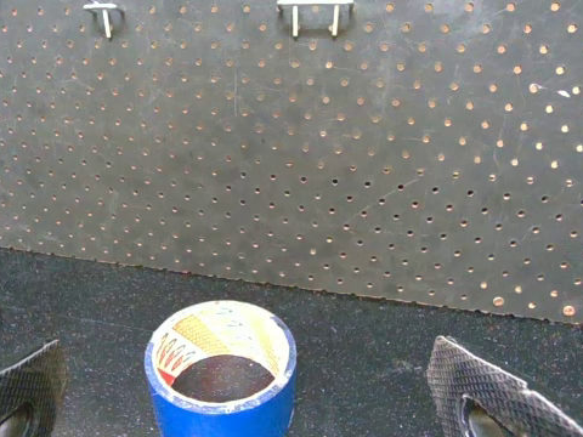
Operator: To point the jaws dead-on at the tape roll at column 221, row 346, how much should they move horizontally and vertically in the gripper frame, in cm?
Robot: Left: 2.2cm, then down: 14.4cm
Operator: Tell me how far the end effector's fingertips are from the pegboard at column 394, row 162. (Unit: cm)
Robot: 25.4cm
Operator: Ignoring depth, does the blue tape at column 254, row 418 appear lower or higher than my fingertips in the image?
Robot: Lower
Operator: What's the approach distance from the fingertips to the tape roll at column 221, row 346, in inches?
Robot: 5.5in
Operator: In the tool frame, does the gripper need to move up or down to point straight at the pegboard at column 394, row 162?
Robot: Down
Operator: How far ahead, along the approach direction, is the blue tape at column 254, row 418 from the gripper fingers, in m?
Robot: 0.061m
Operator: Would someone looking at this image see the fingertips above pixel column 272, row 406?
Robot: Yes
